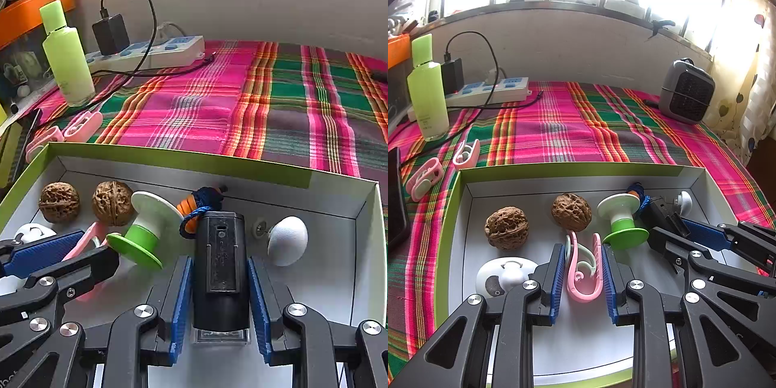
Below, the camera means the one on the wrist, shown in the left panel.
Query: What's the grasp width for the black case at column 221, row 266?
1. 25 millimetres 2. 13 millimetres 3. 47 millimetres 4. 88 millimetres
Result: 1.
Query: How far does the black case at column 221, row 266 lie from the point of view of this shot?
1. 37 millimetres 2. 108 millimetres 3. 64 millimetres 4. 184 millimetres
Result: 2.
